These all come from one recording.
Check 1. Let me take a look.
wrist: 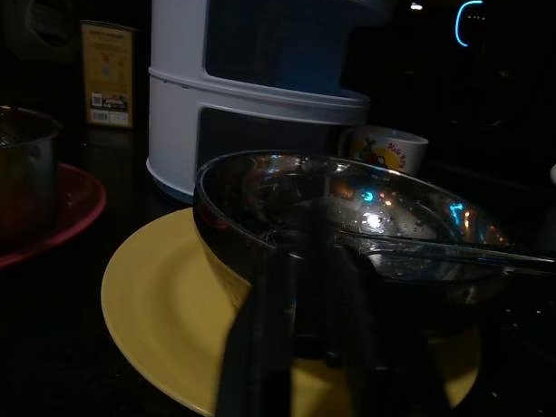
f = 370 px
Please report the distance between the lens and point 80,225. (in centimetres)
24.1 centimeters

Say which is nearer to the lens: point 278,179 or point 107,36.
Point 278,179

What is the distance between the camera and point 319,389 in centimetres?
14.1 centimeters

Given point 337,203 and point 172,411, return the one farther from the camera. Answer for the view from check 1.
Point 337,203

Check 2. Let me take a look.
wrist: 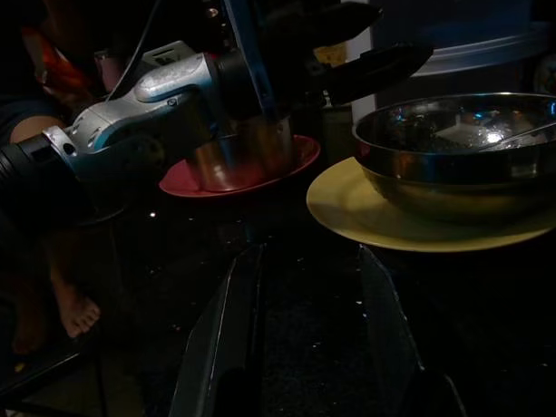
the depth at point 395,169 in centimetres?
24.9 centimeters

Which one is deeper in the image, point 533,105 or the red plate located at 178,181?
The red plate located at 178,181

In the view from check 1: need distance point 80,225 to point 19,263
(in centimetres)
4.2 centimeters

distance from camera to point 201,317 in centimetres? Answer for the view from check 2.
7.9 centimeters

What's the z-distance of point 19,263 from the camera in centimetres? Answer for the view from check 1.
20.8 centimeters

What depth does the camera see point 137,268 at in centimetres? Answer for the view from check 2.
33.1 centimeters

